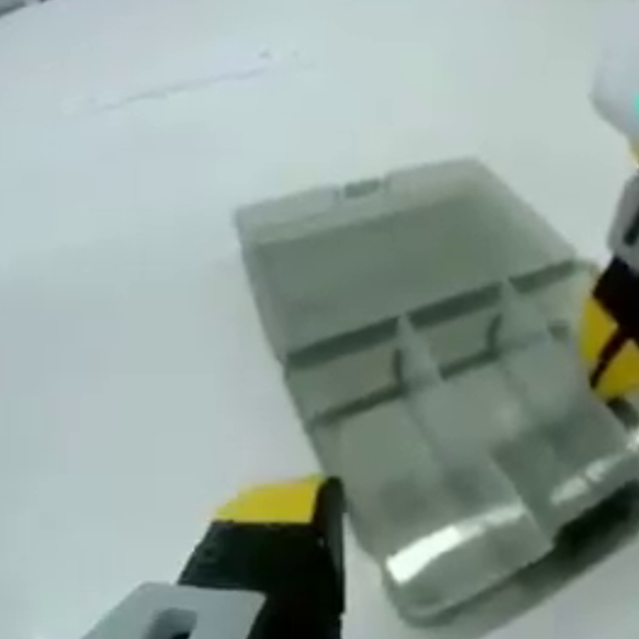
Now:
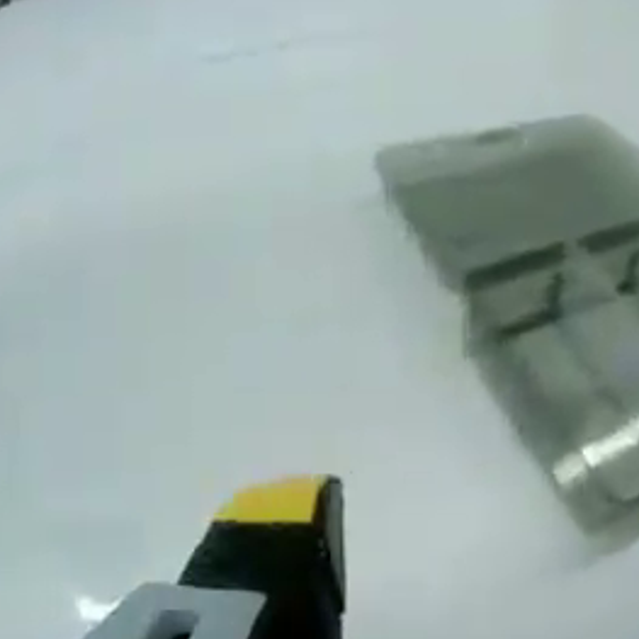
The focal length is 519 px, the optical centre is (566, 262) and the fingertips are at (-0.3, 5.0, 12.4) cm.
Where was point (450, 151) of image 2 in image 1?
[313, 206]
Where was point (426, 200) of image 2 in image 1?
[280, 262]
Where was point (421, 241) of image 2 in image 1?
[266, 309]
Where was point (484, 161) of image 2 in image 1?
[350, 215]
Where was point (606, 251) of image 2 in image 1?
[454, 320]
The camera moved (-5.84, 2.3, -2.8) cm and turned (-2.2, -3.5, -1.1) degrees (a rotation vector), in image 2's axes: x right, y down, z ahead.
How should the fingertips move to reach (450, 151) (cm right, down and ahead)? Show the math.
Same point in image 1: (313, 206)
Lens distortion: too large to triangulate
Depth ≈ 31.3 cm
Right of the camera ≈ -7.3 cm
Down from the camera ≈ -6.9 cm
From the fingertips = (right, down, depth) - fingertips = (-7.3, -6.9, 31.3) - (-0.3, 5.0, 12.4) = (-7.0, -11.9, 18.9) cm
Between the fingers? no
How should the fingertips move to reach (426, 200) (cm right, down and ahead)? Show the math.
Same point in image 1: (280, 262)
Lens distortion: too large to triangulate
Depth ≈ 28.3 cm
Right of the camera ≈ -7.9 cm
Down from the camera ≈ -3.5 cm
From the fingertips = (right, down, depth) - fingertips = (-7.9, -3.5, 28.3) - (-0.3, 5.0, 12.4) = (-7.6, -8.5, 15.9) cm
Between the fingers? no
